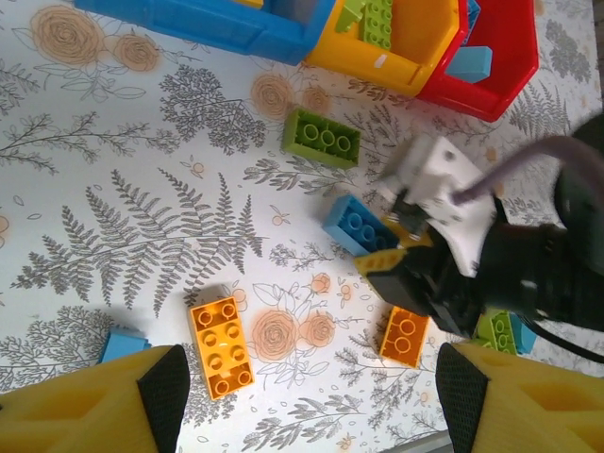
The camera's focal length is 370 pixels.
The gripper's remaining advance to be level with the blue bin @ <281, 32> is 8.5 in.
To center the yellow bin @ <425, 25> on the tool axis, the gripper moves 4.3 in right and 3.6 in up.
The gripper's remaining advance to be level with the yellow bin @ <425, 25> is 12.4 in.
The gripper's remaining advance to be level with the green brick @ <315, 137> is 9.1 in.
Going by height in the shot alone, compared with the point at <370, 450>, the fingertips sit higher.
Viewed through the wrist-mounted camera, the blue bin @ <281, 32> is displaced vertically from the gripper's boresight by 3.3 in up.
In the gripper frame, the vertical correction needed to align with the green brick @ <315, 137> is 0.3 in up.
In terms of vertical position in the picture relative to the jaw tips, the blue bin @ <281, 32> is further up.
